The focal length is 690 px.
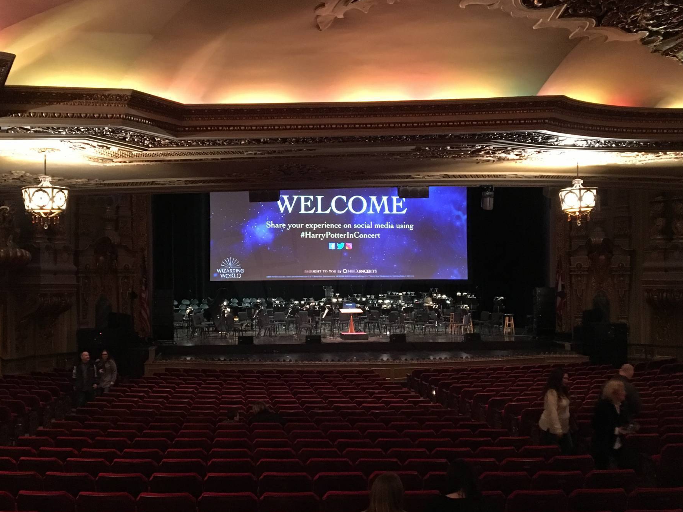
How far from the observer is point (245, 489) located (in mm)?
5425

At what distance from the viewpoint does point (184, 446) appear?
269 inches

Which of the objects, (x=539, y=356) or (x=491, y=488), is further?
(x=539, y=356)

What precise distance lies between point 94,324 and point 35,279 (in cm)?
300

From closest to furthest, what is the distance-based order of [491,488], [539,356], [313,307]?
[491,488], [539,356], [313,307]

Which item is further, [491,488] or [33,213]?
[33,213]

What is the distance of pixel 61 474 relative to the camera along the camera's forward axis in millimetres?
5368

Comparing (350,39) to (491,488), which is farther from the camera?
(350,39)

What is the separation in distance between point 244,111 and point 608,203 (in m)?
15.9

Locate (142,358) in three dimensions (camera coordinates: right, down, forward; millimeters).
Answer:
(-5044, 2601, 17396)

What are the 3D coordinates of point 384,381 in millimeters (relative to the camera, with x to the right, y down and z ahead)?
(828, 2412, 13258)

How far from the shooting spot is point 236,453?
6.29 metres

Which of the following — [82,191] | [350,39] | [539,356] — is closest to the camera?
[350,39]

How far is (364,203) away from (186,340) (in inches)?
281

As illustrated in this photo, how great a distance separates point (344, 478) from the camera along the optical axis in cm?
539

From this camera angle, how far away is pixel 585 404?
32.2 ft

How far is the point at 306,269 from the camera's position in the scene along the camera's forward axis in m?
22.4

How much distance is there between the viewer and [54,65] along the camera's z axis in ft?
21.5

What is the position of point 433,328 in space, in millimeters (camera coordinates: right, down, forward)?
(2848, 2254, 21612)

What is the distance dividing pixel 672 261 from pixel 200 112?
15.3m

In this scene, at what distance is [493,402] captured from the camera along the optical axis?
31.7 feet

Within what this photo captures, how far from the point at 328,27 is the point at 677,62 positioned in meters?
3.72

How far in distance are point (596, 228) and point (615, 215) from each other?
2.11 feet
